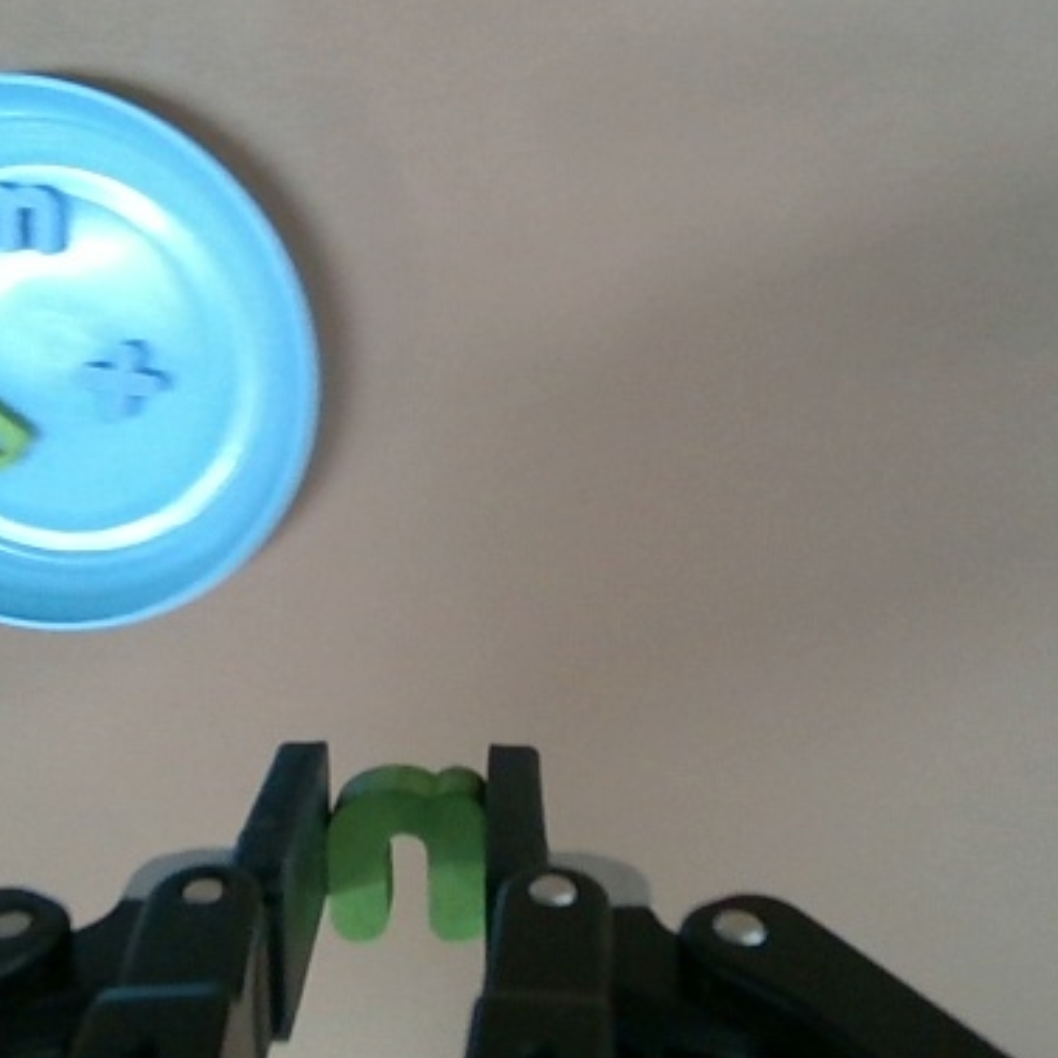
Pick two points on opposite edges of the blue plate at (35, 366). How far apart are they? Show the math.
Physical size ≈ 19.9 cm
Edge pixels: (30, 77), (30, 624)
Size in the image = 624 - 77 = 547 px
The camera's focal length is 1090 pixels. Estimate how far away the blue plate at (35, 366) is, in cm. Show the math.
Depth = focal length · physical size / size in the image = 1090 · 19.9 / 547 = 39.7 cm
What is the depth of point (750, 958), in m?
0.10
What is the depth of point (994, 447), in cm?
41.2
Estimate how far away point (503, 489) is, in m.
0.42
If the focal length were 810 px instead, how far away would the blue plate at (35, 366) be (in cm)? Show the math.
Depth = focal length · physical size / size in the image = 810 · 19.9 / 547 = 29.5 cm
